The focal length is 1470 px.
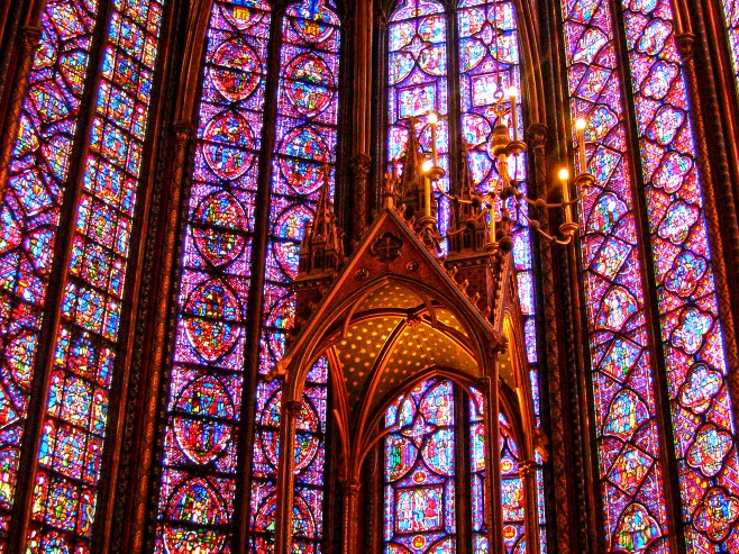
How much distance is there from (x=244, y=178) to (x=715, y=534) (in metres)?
6.20

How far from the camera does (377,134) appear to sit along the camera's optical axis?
632 inches

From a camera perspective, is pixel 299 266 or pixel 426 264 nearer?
pixel 426 264

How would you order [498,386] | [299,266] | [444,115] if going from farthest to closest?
[444,115], [299,266], [498,386]

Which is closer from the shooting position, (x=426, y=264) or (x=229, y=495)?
(x=426, y=264)

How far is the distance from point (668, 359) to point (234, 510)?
13.8 ft

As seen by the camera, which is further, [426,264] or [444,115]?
[444,115]

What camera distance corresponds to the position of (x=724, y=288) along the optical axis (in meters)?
12.8

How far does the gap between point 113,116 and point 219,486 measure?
4022 mm

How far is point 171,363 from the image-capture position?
14026 millimetres

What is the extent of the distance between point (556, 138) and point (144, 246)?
4447 mm

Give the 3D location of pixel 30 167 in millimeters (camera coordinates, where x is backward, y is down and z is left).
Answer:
(-13863, -1026, 3188)

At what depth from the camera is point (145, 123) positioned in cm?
1528

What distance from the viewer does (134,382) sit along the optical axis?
13665 mm

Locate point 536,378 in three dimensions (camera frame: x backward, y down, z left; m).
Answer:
(-13.99, 0.96, -1.59)

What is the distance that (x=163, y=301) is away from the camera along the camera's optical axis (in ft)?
46.5

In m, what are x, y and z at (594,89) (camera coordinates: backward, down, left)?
(-15.51, -1.99, -2.39)

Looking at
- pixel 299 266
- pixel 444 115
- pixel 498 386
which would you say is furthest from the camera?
pixel 444 115

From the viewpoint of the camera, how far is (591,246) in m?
14.5

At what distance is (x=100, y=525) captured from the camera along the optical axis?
42.3 feet

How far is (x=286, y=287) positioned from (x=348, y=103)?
8.38 ft

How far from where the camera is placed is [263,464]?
45.4ft

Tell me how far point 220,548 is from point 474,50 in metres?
6.44
